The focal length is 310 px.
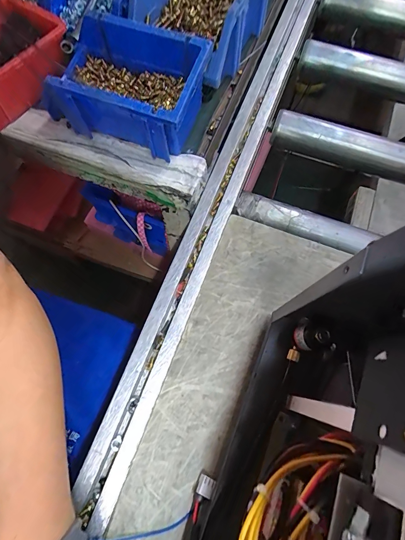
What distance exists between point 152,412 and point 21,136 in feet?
1.112

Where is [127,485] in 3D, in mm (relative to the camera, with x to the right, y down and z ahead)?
(-65, 186, 266)

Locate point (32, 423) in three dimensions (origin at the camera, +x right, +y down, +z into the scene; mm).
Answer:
(-134, 121, 242)

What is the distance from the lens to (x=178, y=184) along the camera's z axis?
1.106 ft

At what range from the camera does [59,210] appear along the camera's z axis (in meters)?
0.698

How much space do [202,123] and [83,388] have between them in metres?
0.355

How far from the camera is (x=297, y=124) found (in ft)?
1.388

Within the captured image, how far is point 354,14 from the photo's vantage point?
21.56 inches

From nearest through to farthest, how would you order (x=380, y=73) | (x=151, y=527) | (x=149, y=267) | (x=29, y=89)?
(x=151, y=527), (x=29, y=89), (x=380, y=73), (x=149, y=267)

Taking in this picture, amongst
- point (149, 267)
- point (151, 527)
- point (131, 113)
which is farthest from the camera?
point (149, 267)

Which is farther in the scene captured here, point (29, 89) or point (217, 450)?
point (29, 89)

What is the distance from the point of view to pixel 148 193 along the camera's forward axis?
35.5cm

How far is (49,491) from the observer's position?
0.223m

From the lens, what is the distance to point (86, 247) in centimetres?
72.3

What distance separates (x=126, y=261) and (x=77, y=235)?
0.130 meters

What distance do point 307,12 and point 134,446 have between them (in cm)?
66.1

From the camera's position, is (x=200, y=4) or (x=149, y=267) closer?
(x=200, y=4)

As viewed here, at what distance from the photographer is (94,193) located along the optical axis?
529mm

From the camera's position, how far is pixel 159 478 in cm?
26.6

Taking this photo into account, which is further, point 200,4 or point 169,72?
point 200,4

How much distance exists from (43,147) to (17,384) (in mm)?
260

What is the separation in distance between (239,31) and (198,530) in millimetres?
497

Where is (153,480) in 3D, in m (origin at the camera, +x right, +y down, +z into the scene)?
(-0.043, 0.182, 0.266)
